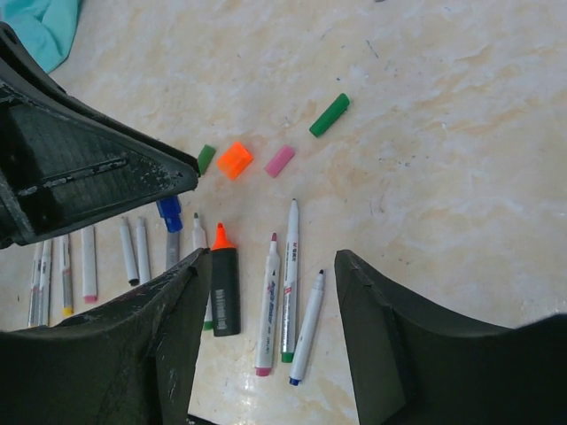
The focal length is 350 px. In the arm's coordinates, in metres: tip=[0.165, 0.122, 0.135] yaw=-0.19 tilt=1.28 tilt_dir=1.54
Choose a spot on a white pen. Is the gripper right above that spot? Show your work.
White pen: at (314, 305)
Where the gripper would land: (356, 299)
Gap right in the picture ≈ -0.031 m
Gap up in the picture ≈ -0.004 m
Picture right, in the arm's axes = (cos(yaw), sin(yaw)) = (cos(-0.19), sin(-0.19)) = (0.982, -0.189)
Picture up, in the arm's axes = (-sin(yaw), cos(yaw)) = (0.189, 0.982)
Move = gap right × picture right + gap up × picture up = -0.031 × (0.982, -0.189) + (-0.004) × (0.189, 0.982) = (-0.031, 0.002) m
Target = tip + move = (0.165, 0.122) + (-0.031, 0.002) = (0.134, 0.124) m
Distance to move = √((-0.031)² + 0.002²) = 0.031 m
Lined up (within 0.02 m)? 0.031 ≥ 0.02, so no
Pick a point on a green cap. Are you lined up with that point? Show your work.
Green cap: at (286, 356)
Where the gripper would land: (356, 299)
Gap right in the picture ≈ -0.054 m
Gap up in the picture ≈ -0.040 m
Picture right, in the arm's axes = (cos(yaw), sin(yaw)) = (cos(-0.19), sin(-0.19)) = (0.982, -0.189)
Picture up, in the arm's axes = (-sin(yaw), cos(yaw)) = (0.189, 0.982)
Move = gap right × picture right + gap up × picture up = -0.054 × (0.982, -0.189) + (-0.040) × (0.189, 0.982) = (-0.061, -0.029) m
Target = tip + move = (0.165, 0.122) + (-0.061, -0.029) = (0.104, 0.093) m
Distance to move = √((-0.061)² + (-0.029)²) = 0.068 m
Lined up (within 0.02 m)? 0.068 ≥ 0.02, so no
